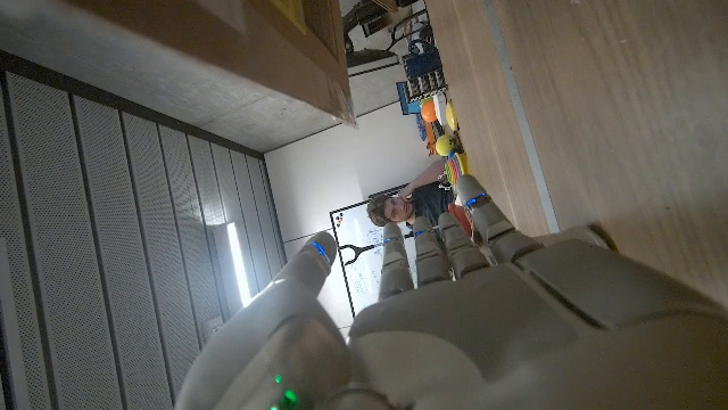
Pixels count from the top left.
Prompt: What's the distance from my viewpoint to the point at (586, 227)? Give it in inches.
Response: 7.1 inches

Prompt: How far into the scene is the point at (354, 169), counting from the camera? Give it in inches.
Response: 93.2 inches

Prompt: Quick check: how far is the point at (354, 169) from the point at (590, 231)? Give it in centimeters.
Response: 224.7 centimeters

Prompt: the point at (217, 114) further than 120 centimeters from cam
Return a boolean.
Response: true

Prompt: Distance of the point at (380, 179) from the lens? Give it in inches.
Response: 90.9 inches

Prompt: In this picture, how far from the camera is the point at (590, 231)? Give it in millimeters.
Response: 175 millimeters

